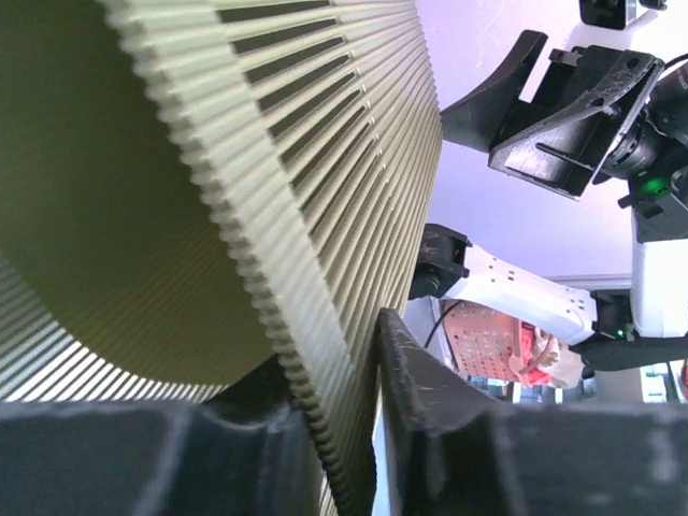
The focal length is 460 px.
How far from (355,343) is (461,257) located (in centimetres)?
48.8

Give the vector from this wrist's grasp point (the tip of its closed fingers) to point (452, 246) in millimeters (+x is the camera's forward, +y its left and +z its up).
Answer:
(424, -132, 32)

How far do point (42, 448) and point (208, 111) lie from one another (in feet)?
0.155

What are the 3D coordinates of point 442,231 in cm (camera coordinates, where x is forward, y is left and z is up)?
(58.1, -12.4, 3.3)

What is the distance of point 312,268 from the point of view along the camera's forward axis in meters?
0.092

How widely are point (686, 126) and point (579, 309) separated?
29.1 cm

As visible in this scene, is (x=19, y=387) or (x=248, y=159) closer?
(x=248, y=159)

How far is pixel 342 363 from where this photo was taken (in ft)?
0.323

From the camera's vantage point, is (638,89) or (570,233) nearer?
(638,89)

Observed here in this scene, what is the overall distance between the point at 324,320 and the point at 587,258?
90.3cm

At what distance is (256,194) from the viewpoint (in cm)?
7.5

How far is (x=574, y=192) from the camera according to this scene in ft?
1.041

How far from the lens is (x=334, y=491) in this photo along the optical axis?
0.304 ft

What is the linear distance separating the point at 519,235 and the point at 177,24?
896mm

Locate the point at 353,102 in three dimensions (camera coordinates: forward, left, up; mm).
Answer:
(138, -3, 46)

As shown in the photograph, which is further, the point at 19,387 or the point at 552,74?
the point at 552,74

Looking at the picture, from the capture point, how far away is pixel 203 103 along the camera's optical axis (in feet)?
0.212

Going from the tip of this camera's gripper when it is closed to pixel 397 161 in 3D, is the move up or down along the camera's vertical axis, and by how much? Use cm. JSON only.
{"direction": "up", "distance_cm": 5.6}

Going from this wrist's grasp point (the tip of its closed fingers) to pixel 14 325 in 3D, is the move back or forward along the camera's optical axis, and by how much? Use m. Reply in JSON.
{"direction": "forward", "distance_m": 0.056}

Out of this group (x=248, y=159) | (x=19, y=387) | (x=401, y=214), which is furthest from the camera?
(x=19, y=387)

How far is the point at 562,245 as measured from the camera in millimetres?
865

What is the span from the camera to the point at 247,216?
0.235 ft

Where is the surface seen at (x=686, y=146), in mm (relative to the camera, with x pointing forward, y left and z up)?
(369, -282, 92)

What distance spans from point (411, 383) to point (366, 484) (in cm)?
3.3

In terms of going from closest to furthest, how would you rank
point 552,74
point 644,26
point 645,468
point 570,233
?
point 645,468 < point 644,26 < point 552,74 < point 570,233

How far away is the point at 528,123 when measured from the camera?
1.218 feet

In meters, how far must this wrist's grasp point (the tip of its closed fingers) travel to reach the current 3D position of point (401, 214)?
0.048
